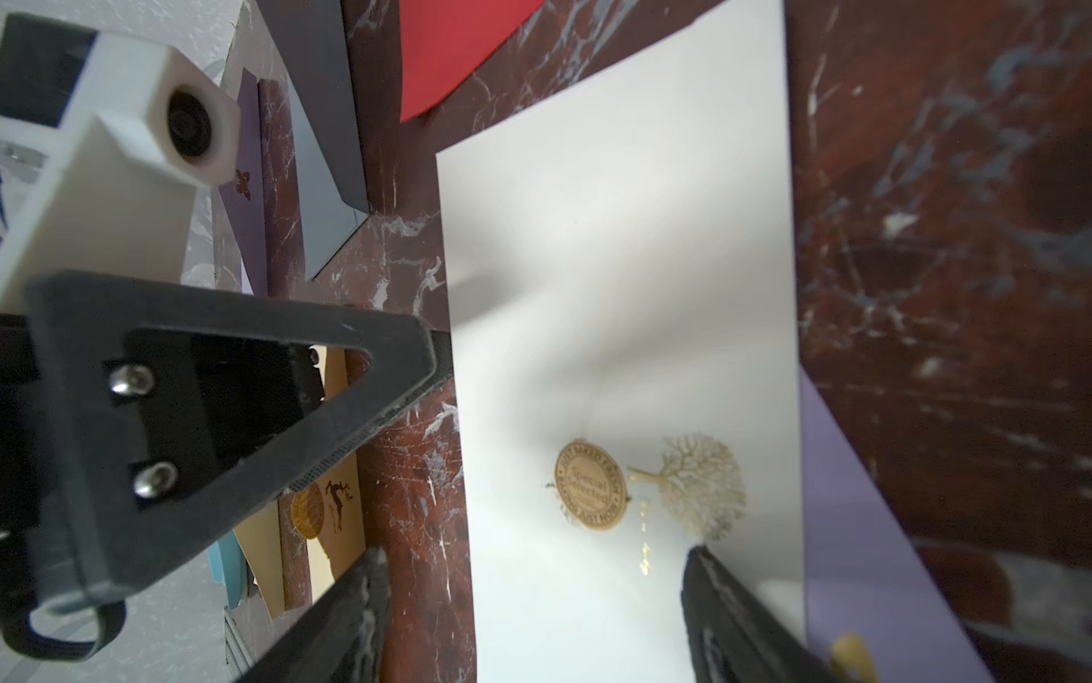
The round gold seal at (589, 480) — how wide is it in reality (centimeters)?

Something like 2.5 centimetres.

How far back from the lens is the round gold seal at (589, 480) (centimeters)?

Its depth is about 11.8 centimetres.

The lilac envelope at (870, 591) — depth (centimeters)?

Its depth is about 7.4 centimetres.

